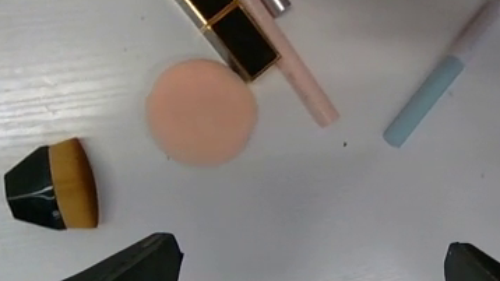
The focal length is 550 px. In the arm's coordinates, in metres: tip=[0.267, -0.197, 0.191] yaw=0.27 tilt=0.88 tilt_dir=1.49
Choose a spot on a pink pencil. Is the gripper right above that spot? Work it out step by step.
Pink pencil: at (292, 65)
Spot straight below the gripper: (202, 194)
Offset right in the image ≈ 0.050 m
Offset up in the image ≈ 0.074 m
Image right, in the arm's axes = (cos(yaw), sin(yaw)) = (cos(0.27), sin(0.27)) = (0.964, 0.267)
Image up, in the arm's axes = (-sin(yaw), cos(yaw)) = (-0.267, 0.964)
Move = offset right · image right + offset up · image up = 0.050 · (0.964, 0.267) + 0.074 · (-0.267, 0.964) = (0.028, 0.085) m
New position = tip + move = (0.267, -0.197) + (0.028, 0.085) = (0.295, -0.112) m
Length of the move = √(0.028² + 0.085²) = 0.089 m
Lined up (within 0.02 m)? 0.089 ≥ 0.02, so no
